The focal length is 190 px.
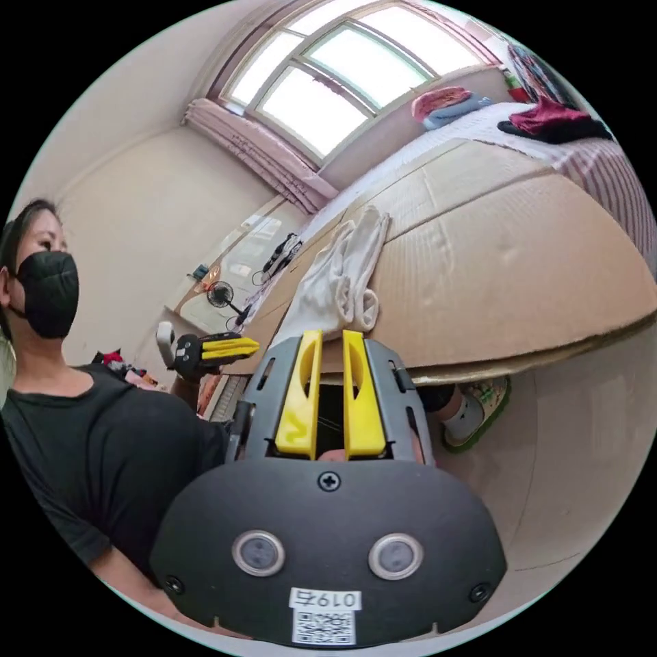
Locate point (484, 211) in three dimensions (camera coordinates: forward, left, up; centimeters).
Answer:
(23.0, -26.5, 21.6)

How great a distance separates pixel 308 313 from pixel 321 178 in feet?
9.51

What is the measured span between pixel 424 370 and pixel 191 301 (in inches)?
83.42

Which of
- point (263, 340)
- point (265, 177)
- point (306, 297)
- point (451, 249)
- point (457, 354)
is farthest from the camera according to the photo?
point (265, 177)

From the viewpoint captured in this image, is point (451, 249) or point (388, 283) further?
point (388, 283)

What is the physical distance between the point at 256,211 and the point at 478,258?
2973 mm

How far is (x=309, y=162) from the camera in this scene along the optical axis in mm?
2337

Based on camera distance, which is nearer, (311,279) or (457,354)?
(457,354)

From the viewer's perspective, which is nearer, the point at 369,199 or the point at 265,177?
the point at 369,199

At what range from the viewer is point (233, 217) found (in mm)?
2127

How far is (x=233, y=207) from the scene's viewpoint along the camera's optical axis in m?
2.14

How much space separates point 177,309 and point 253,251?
1130 millimetres

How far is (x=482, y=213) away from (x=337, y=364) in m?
0.37

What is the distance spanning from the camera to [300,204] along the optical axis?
106.14 inches

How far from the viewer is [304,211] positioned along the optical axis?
2.77 metres

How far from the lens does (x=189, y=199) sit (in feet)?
5.71

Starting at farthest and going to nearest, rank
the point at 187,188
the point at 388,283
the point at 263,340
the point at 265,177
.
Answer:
1. the point at 265,177
2. the point at 187,188
3. the point at 263,340
4. the point at 388,283

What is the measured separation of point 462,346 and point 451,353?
0.048ft

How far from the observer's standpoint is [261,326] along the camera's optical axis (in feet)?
2.86

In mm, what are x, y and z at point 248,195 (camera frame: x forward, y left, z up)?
(2305, 1253, 2114)

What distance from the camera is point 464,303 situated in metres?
0.20

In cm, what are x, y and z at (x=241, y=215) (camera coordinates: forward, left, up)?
(220.8, 124.7, 167.0)

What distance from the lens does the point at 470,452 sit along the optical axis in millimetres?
583
